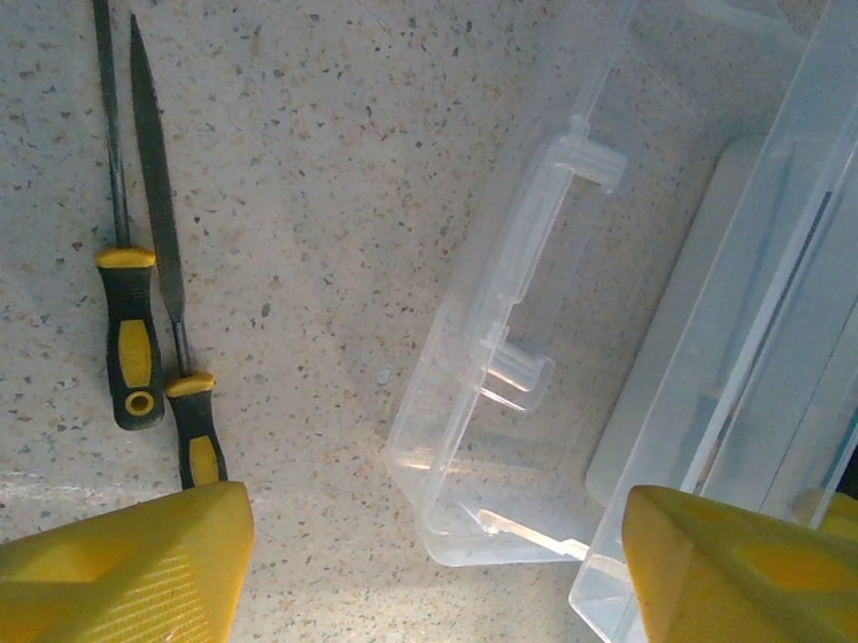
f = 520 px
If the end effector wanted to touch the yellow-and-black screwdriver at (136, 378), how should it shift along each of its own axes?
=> left: 9.8 centimeters / down: 2.1 centimeters / forward: 7.3 centimeters
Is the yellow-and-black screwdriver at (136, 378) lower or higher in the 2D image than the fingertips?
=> higher
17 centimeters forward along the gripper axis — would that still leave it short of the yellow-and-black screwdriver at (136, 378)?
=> no
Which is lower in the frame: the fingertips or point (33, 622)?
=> point (33, 622)
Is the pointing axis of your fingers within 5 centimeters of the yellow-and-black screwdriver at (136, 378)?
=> no
